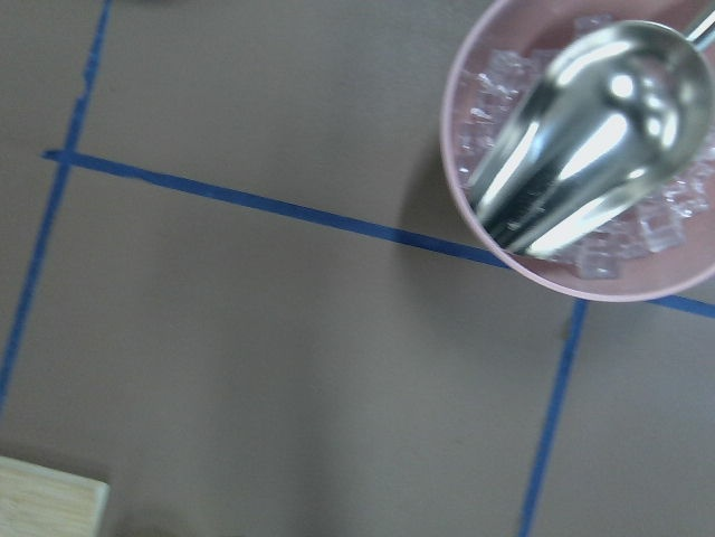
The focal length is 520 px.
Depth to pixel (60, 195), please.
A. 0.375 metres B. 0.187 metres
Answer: A.
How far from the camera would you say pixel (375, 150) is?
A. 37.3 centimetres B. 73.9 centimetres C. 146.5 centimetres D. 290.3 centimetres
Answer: A.
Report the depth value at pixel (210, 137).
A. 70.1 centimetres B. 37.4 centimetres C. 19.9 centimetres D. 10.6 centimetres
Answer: B.
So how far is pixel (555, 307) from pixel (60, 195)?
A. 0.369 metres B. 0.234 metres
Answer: A.
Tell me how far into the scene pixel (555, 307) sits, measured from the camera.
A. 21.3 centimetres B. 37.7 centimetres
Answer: B.
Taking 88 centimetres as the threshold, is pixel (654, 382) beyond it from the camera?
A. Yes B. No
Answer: B.
